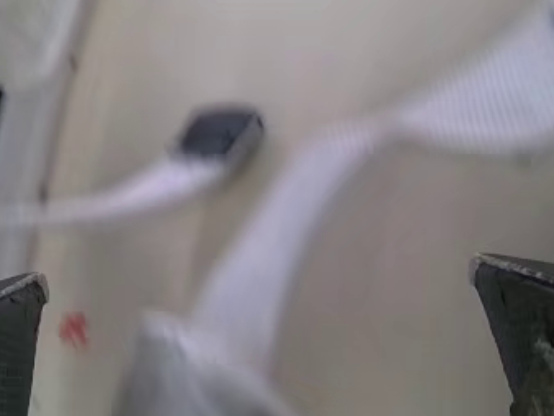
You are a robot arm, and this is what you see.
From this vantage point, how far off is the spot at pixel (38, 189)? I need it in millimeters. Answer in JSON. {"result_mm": 211}
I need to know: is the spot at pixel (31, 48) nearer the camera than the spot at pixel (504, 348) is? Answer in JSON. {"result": false}
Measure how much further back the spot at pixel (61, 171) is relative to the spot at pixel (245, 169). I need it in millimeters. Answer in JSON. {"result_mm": 53}
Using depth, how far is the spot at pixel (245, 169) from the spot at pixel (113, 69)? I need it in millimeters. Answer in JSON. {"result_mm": 78}
